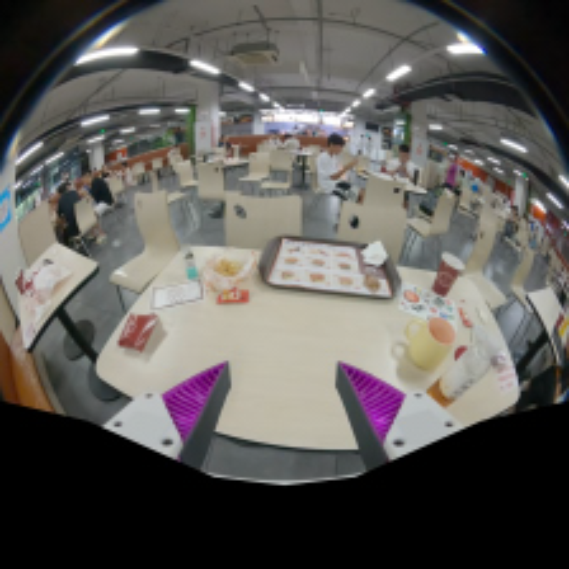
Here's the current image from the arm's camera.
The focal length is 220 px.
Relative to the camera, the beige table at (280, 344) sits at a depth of 475 mm.
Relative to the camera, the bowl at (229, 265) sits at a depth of 627 mm.
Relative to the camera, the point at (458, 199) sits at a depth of 3762 mm.
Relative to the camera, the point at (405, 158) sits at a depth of 2436 mm.
